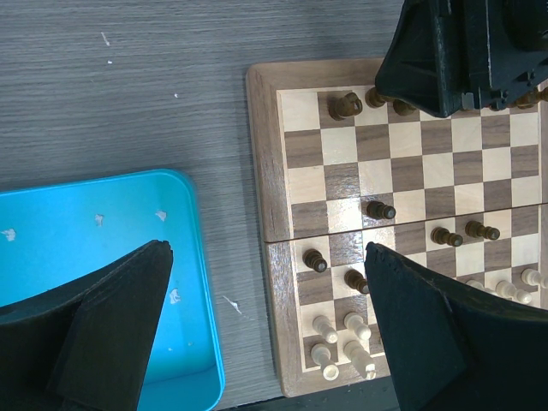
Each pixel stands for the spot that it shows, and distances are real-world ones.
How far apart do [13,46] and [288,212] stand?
0.24m

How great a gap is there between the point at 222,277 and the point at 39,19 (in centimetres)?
24.8

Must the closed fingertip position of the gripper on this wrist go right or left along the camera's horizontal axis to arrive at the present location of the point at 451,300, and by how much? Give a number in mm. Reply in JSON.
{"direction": "right", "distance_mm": 47}

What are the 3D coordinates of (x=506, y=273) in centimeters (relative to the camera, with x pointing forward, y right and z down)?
(32.4, 22.6, 6.5)

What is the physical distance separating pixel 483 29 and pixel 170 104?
22.0cm

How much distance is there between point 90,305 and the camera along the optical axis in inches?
3.23

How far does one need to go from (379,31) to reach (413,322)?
28.4cm

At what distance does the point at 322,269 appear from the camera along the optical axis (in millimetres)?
270

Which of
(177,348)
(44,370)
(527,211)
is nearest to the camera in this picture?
(44,370)

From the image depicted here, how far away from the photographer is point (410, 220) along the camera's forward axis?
0.978ft

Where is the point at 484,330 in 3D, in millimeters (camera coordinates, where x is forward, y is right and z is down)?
(67, 43, 25)

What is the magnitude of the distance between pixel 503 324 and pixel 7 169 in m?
0.32

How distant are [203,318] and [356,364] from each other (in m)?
0.14

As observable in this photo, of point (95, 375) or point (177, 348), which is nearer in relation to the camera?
point (95, 375)

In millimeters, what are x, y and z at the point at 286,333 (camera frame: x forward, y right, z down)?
(289, 10, 109)

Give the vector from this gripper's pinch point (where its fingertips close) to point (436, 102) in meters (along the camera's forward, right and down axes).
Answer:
(0.048, 0.099, -0.080)

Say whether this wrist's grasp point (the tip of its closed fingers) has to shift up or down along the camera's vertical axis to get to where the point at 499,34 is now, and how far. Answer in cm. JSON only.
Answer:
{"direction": "up", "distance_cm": 9.4}

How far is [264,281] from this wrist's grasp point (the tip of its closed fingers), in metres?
0.16

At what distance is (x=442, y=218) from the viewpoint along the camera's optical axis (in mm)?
304

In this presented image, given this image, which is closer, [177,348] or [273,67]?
[273,67]

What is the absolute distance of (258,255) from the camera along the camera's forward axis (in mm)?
303

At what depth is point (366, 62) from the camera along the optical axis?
0.909 ft

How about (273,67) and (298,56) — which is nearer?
(273,67)

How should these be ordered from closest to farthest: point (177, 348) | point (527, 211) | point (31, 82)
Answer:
point (31, 82), point (177, 348), point (527, 211)

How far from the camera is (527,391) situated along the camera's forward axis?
2.38 inches

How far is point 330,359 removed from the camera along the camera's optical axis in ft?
0.98

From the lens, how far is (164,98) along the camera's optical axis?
0.899 ft
